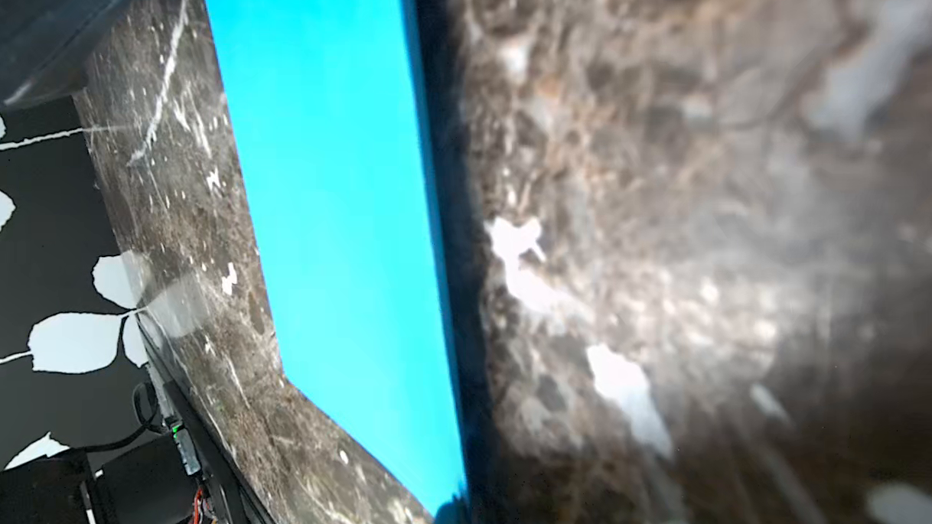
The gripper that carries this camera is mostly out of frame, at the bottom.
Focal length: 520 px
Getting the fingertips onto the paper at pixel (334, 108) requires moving 24 mm to the left, 63 mm up and 29 mm forward.
